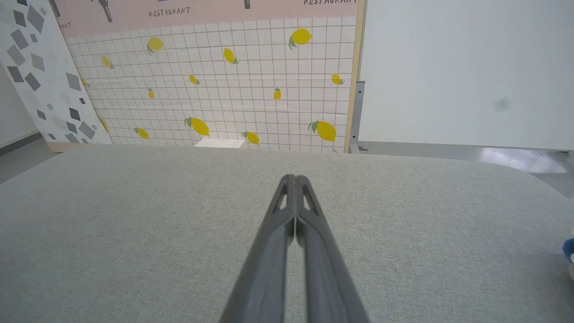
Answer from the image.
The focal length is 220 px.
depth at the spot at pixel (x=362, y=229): 26 centimeters.
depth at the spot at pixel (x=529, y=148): 96 centimeters.
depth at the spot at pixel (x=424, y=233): 26 centimeters.
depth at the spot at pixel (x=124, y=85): 100 centimeters.
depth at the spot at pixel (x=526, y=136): 94 centimeters.
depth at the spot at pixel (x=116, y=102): 106 centimeters.
